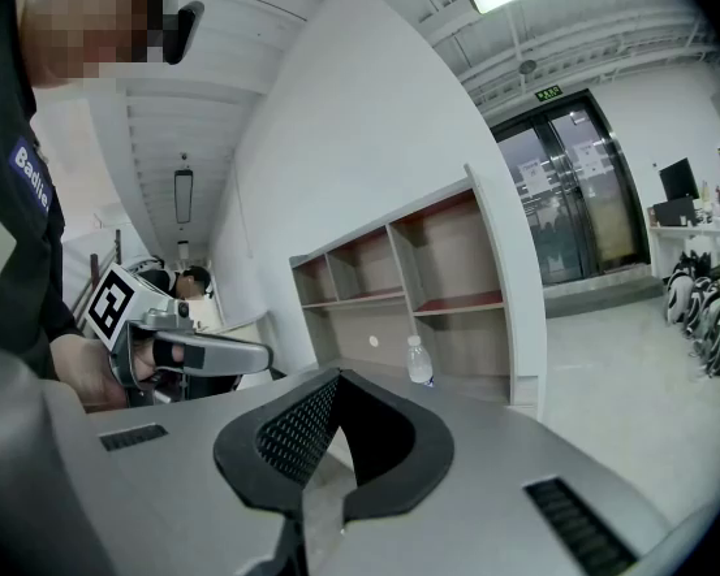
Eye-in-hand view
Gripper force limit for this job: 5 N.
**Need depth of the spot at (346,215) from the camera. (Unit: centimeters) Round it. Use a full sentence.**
Along the camera's viewing axis, the spot at (346,215) is 78 cm out.

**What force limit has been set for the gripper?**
5 N

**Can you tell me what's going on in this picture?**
A wide-angle view past a grey and black gripper shows a person with another handheld device beside a shelf unit with a clear bottle, in a white-walled room with glass doors.

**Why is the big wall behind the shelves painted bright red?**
It isn't red; the wall is white.

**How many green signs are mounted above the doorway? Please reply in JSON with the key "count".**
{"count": 1}

